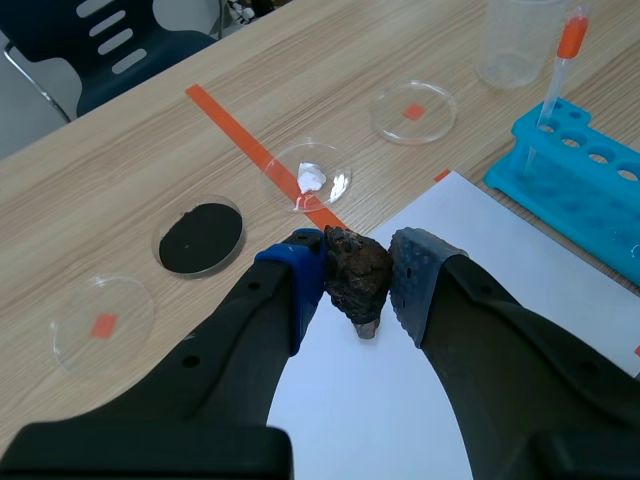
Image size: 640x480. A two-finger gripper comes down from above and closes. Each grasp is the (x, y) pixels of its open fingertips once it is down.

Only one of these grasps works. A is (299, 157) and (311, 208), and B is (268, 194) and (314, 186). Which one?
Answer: A

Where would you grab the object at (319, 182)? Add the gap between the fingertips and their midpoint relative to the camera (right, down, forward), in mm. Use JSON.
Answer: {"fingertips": [[289, 184], [334, 175]], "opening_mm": 46, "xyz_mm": [-11, -66, 387]}

